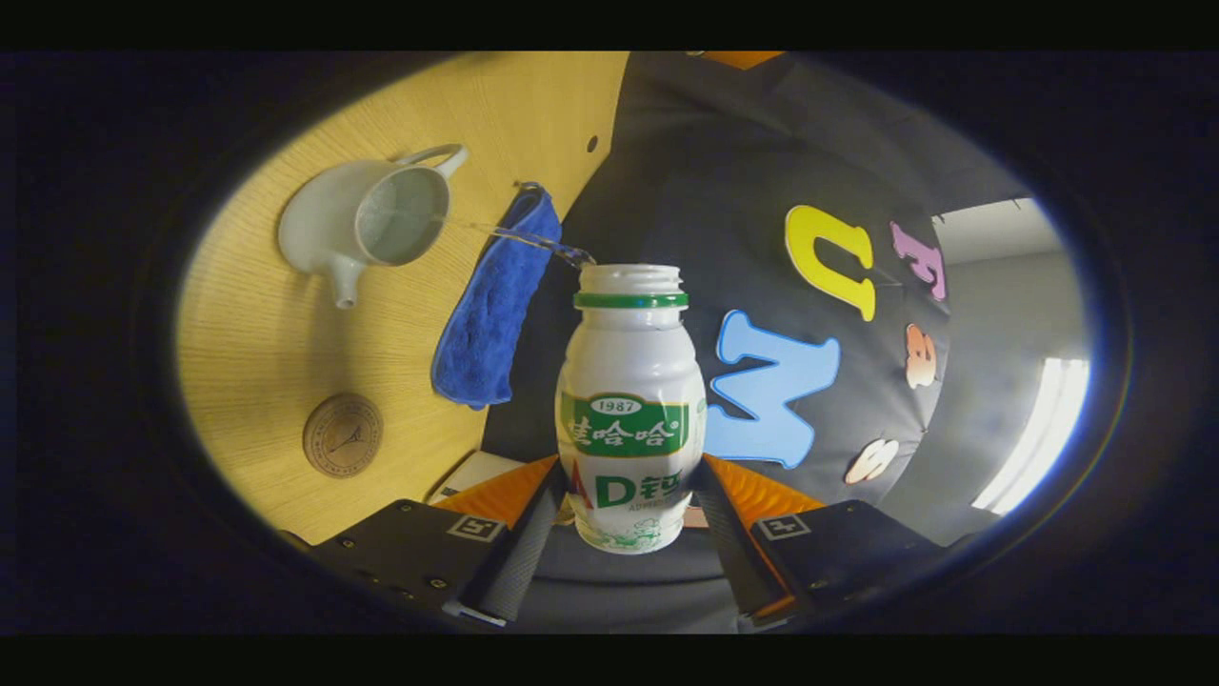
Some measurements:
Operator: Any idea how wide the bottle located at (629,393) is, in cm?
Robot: My estimate is 6 cm.
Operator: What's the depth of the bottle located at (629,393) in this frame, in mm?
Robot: 92 mm from the camera.
